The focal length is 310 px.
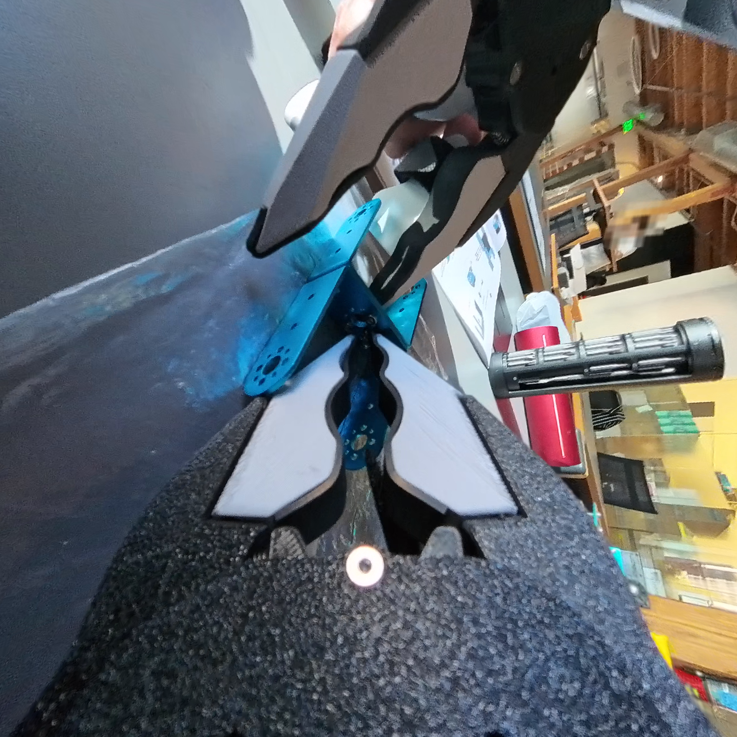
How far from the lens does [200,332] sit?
0.100m

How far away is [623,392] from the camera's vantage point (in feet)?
15.606

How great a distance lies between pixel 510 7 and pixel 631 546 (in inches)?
188.46

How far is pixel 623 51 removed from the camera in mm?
4825

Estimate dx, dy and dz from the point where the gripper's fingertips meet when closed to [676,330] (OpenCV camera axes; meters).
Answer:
(0.271, -0.018, 0.118)

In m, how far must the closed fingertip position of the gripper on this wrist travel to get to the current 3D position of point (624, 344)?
0.275

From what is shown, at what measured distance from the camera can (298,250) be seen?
0.141 meters

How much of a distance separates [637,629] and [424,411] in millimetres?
56

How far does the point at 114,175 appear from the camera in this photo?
88 mm

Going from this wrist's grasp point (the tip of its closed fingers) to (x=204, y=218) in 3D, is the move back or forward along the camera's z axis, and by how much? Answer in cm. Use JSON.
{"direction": "back", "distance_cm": 4.5}

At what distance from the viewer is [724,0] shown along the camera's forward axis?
89 millimetres

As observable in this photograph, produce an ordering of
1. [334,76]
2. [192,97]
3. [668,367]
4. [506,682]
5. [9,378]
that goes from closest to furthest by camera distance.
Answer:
[506,682], [9,378], [334,76], [192,97], [668,367]

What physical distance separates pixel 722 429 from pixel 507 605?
572.2cm

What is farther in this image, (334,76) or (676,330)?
(676,330)

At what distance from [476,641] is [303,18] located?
270 mm

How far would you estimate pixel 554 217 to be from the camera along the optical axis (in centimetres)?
384.9

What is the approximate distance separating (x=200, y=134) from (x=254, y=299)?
61mm

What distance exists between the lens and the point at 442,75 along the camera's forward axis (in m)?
0.102

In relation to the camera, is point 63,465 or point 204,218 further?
point 204,218

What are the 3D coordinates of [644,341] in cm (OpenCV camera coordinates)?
(24.9, -2.5, 27.9)

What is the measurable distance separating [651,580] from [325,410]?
463.3cm

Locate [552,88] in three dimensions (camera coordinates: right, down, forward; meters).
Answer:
(0.076, -0.116, 0.128)

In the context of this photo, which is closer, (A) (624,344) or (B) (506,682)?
(B) (506,682)

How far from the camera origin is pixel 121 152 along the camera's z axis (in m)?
0.090

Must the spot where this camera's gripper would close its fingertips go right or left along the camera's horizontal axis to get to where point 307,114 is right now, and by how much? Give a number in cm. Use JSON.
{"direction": "left", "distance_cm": 1.8}

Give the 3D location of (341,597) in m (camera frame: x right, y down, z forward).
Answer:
(-0.004, 0.035, 0.048)

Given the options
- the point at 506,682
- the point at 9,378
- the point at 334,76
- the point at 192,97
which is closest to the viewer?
the point at 506,682
